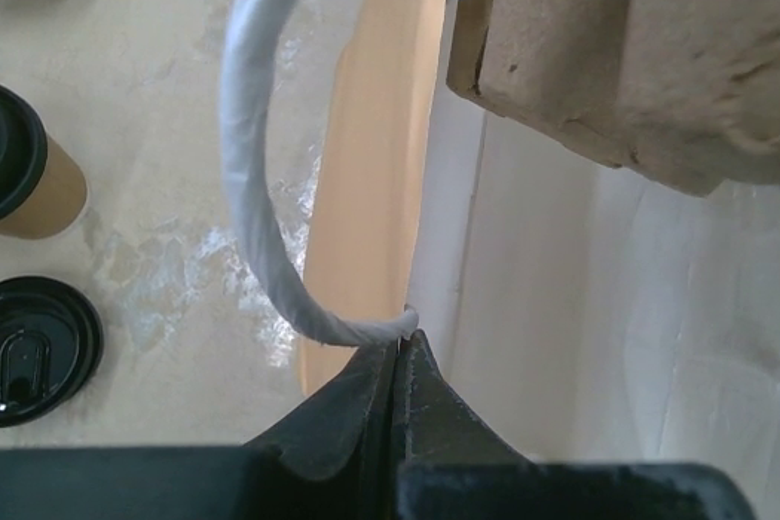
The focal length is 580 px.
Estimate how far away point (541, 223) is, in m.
0.452
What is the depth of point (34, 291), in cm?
37.5
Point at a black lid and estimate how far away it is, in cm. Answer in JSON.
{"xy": [24, 343], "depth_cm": 37.1}
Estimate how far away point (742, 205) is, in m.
0.458
